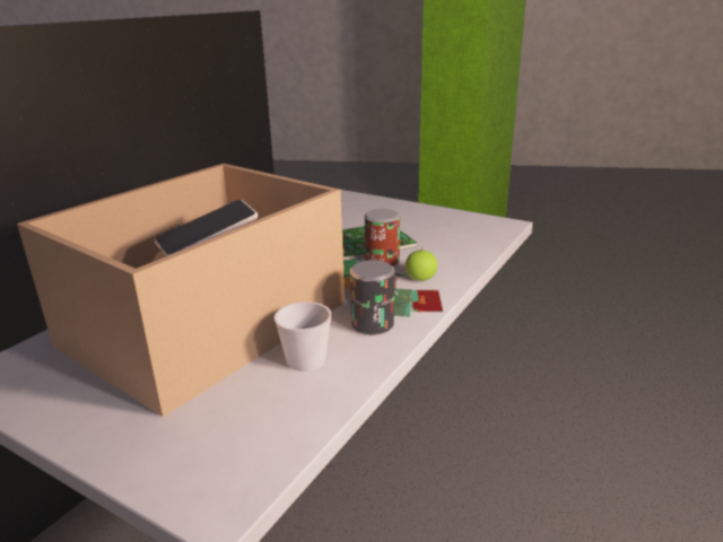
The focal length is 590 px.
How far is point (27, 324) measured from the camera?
4.052ft

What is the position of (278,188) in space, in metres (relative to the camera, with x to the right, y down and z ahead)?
(-0.152, -0.152, 1.075)

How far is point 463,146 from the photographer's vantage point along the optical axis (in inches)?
100.54

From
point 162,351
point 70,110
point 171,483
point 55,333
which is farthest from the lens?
point 70,110

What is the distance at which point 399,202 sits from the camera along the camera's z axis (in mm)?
1596

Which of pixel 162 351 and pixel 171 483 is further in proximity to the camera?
pixel 162 351

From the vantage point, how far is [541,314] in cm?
223.9

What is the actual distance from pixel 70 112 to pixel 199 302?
672 millimetres

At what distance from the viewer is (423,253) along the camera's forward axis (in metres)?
1.144

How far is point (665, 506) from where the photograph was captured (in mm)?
1408

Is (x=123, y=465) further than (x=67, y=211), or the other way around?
(x=67, y=211)

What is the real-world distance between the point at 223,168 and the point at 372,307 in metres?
0.436

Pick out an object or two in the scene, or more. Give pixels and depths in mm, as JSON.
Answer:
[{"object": "card", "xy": [426, 300], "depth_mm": 1092}, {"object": "phone", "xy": [206, 227], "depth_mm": 956}, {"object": "cup", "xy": [305, 341], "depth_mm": 864}, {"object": "can", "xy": [372, 297], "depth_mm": 951}]

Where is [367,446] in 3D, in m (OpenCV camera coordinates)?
(0.017, 0.484, 1.612)

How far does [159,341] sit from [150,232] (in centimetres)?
34.8

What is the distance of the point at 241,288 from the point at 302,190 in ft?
0.827

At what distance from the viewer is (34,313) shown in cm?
124.3

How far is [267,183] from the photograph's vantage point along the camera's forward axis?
1.089 meters
